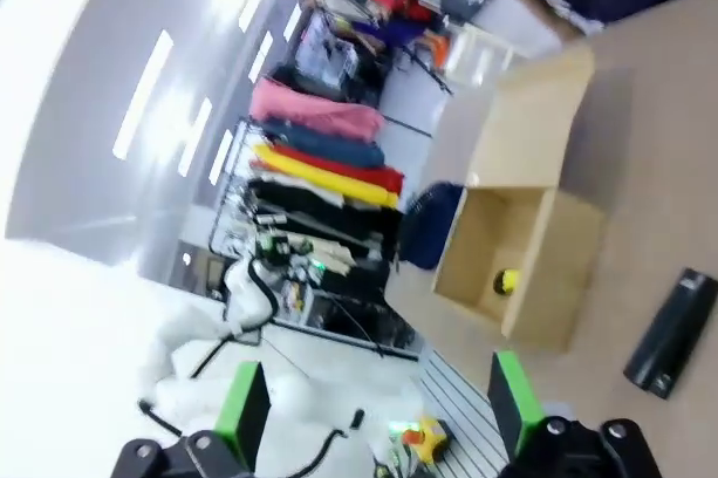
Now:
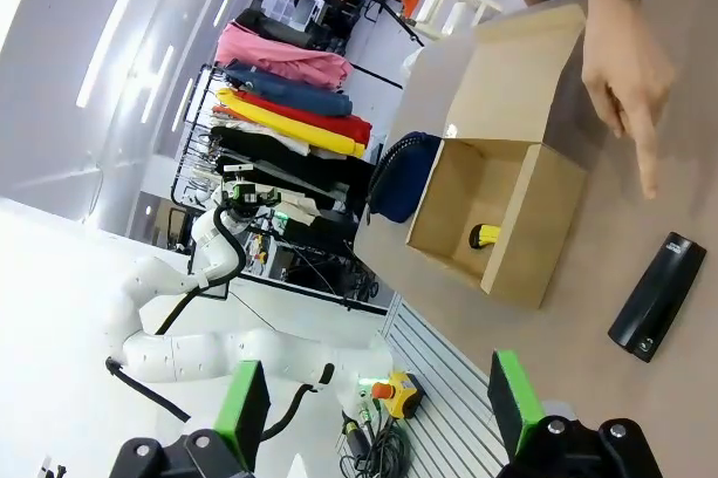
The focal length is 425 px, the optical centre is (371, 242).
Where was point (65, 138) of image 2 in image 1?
[103, 186]
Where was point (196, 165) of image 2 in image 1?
[233, 216]
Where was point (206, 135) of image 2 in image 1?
[243, 186]
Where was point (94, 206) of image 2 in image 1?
[131, 253]
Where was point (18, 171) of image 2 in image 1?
[56, 216]
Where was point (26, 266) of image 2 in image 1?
[63, 308]
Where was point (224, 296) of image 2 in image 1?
[257, 343]
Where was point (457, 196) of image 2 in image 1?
[481, 243]
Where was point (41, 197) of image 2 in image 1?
[79, 242]
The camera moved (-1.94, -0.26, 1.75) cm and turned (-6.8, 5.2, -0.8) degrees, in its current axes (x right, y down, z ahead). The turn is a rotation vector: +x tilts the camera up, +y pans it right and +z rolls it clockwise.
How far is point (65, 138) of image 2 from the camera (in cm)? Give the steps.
Match in image 1: (103, 186)
Lens distortion: too large to triangulate
Estimated depth ≈ 257.1 cm
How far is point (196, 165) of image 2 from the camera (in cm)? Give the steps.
Match in image 1: (233, 216)
Lens distortion: too large to triangulate
Estimated depth ≈ 210.0 cm
